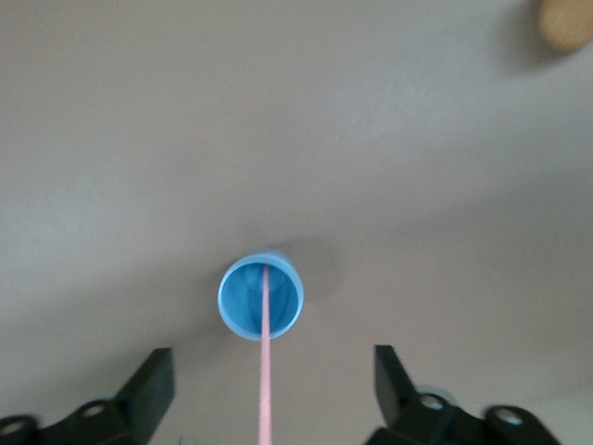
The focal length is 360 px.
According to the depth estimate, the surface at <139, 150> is 42.1 centimetres from the camera.
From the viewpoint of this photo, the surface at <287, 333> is 45.2 centimetres away.
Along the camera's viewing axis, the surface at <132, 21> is 40.4 centimetres out.
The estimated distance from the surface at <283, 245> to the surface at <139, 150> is 20.5 centimetres.
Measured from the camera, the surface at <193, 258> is 43.8 centimetres away.
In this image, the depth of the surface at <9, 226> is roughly 42.7 centimetres.
